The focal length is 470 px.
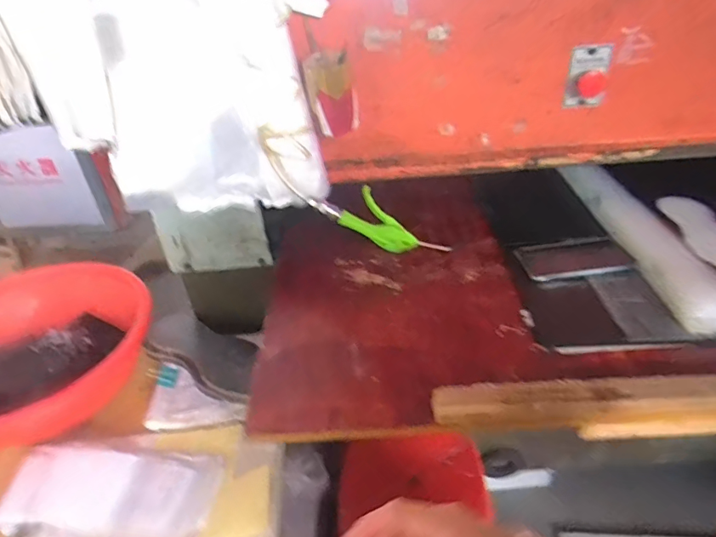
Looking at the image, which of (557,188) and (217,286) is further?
(557,188)

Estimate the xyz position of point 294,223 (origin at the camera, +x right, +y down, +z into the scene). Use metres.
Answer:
(-0.113, -0.081, 0.849)

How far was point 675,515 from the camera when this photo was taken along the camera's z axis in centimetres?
146.3

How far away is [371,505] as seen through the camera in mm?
968

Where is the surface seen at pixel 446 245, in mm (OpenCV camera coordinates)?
(156, -40, 832)

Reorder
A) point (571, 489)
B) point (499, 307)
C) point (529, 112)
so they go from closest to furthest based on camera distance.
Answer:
point (499, 307), point (529, 112), point (571, 489)

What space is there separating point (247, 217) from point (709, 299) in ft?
2.351

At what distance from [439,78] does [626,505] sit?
4.747 ft

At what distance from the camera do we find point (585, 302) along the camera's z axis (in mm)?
683

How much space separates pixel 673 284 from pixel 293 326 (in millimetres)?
574

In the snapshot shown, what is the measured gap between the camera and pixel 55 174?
95.45 inches

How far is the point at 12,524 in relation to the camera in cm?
67.8

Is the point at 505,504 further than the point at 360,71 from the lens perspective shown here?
Yes

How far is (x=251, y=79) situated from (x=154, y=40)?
0.129m

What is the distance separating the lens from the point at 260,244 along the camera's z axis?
864 millimetres

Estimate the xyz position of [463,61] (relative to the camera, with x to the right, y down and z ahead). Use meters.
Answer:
(0.159, -0.313, 0.722)

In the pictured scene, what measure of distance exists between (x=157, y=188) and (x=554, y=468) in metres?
1.386

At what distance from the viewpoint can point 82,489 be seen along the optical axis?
27.43 inches

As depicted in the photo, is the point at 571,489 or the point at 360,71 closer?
the point at 360,71

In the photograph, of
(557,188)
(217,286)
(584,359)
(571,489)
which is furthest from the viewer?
(571,489)

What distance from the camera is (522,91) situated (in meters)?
0.736

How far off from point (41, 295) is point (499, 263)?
92.1cm

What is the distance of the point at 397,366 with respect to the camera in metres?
0.608
